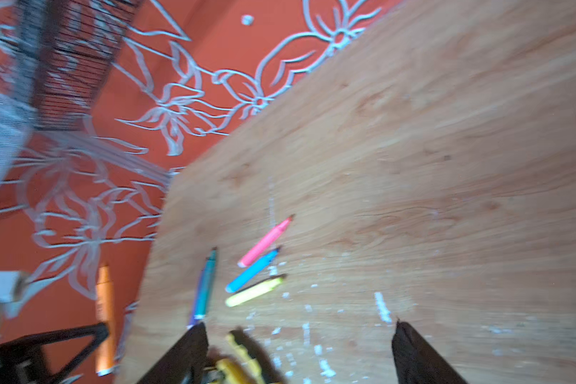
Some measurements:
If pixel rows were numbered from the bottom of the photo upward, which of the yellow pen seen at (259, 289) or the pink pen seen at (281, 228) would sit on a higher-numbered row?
the pink pen
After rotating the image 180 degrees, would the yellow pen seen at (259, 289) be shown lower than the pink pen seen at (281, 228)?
no
